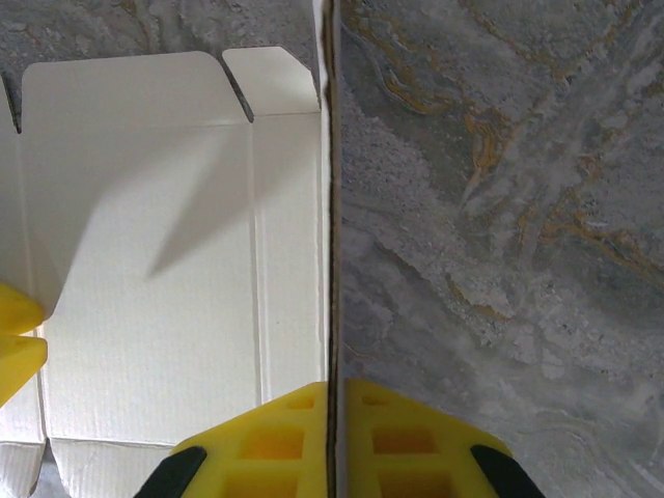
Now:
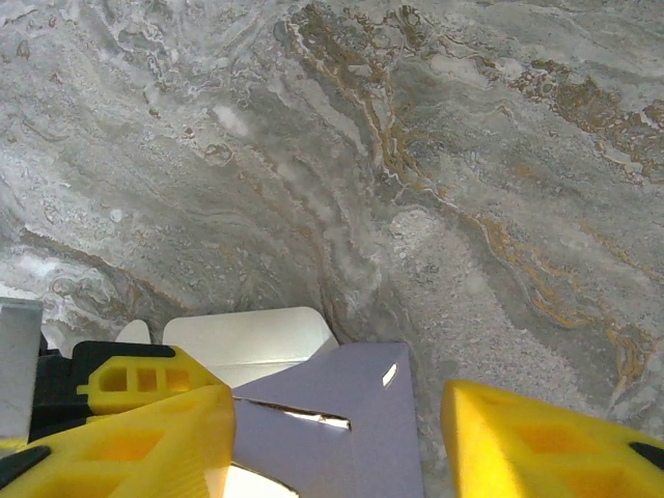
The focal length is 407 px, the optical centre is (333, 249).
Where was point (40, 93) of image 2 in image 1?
out of view
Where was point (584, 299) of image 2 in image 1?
[443, 79]
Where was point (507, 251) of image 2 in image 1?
[361, 23]
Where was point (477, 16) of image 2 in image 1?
out of view
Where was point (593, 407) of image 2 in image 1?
[445, 204]
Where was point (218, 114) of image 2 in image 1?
out of view
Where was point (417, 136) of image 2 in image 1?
out of view
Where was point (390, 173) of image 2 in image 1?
out of view
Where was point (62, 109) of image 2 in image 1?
out of view
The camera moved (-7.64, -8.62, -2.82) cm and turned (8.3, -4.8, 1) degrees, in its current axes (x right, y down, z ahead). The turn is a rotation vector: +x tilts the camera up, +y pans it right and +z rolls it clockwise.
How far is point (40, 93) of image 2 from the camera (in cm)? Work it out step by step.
Match in image 1: out of view, so can't triangulate
Estimated depth ≈ 32.6 cm
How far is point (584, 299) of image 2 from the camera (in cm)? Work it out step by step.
Match in image 1: (443, 79)
Lens distortion: small
Corrected for the turn = (443, 79) rotated by (-8.3, 4.8, -1) degrees = (472, 139)
Disparity in y = 139 - 299 = -160 px
Pixels from centre = 139 - 249 = -110 px
Depth = (focal length · move down - pixels from centre · move ahead) / disparity = (407 · (-8.62) - (-110) · (-2.82)) / (-160) = (-3508.34 - 310.2) / (-160) = -3818.54 / (-160) = 23.9 cm
